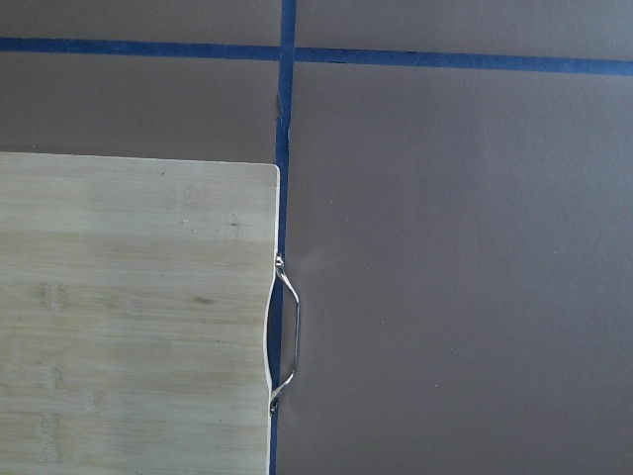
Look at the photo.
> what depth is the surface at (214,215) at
about 32.6 cm
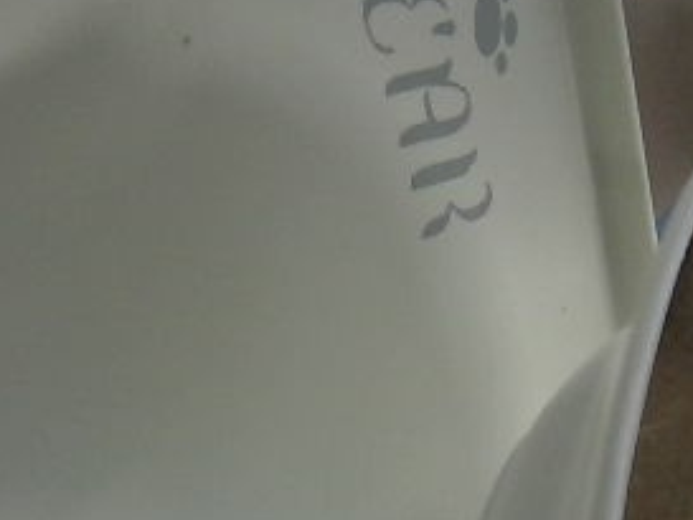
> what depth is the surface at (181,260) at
about 19.4 cm
